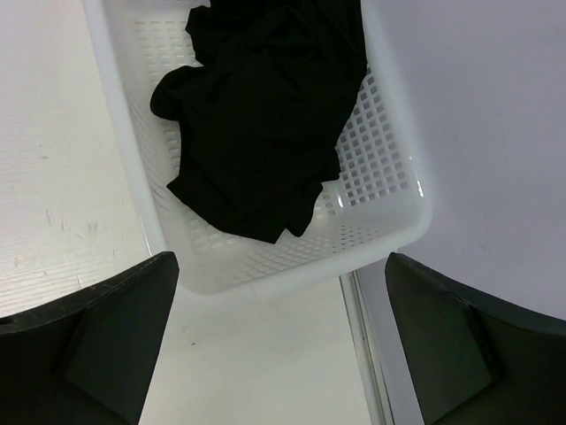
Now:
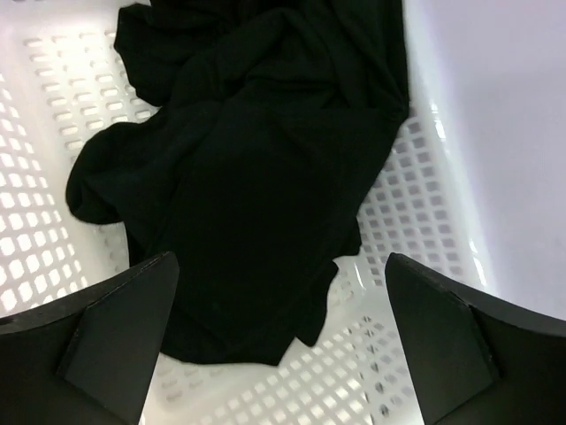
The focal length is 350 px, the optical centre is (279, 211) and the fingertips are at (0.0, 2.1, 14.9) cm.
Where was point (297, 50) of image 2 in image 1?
[295, 30]
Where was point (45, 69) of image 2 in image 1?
[145, 38]
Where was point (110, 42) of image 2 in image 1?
[183, 27]
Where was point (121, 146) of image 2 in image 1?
[185, 79]
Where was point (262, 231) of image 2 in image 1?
[268, 132]
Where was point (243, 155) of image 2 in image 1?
[258, 81]
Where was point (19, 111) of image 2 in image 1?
[128, 57]
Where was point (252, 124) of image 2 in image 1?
[265, 66]
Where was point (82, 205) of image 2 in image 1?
[160, 104]
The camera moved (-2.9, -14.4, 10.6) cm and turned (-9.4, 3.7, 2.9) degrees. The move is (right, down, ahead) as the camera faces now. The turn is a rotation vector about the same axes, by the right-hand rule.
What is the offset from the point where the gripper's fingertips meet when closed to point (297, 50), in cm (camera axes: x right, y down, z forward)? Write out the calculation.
In image 1: (295, 30)
Lens distortion: small
Corrected for the turn = (295, 30) rotated by (9.4, -3.7, -2.9) degrees = (261, -50)
Parallax in y = -50 - 50 = -100 px
Pixels from centre = -50 - 211 = -261 px
Depth = (focal length * move down - pixels from centre * move ahead) / parallax = (350 * (-14.4) - (-261) * 10.6) / (-100) = (-5040 - (-2766.6)) / (-100) = -2273.4 / (-100) = 22.7 cm
Right of the camera = (x - centre x) * depth / focal length = (297 - 279) * 22.7 / 350 = 1.2 cm
Down from the camera = (y - centre y) * depth / focal length = (50 - 211) * 22.7 / 350 = -10.4 cm
From the fingertips = (right, down, depth) - fingertips = (1.2, -10.4, 22.7) - (0.0, 2.1, 14.9) = (1.2, -12.5, 7.8) cm
If I closed now, would that point be between the fingertips? no
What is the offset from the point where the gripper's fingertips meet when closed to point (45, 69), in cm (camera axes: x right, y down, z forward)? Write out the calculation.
In image 1: (145, 38)
Lens distortion: small
Corrected for the turn = (145, 38) rotated by (9.4, -3.7, -2.9) degrees = (91, -38)
Parallax in y = -38 - 69 = -107 px
Pixels from centre = -38 - 211 = -249 px
Depth = (focal length * move down - pixels from centre * move ahead) / parallax = (350 * (-14.4) - (-249) * 10.6) / (-107) = (-5040 - (-2639.4)) / (-107) = -2400.6 / (-107) = 22.4 cm
Right of the camera ~ -15.2 cm
Down from the camera ~ -9.2 cm
From the fingertips = (right, down, depth) - fingertips = (-15.2, -9.2, 22.4) - (0.0, 2.1, 14.9) = (-15.2, -11.3, 7.5) cm
If I closed now, would that point be between the fingertips? no
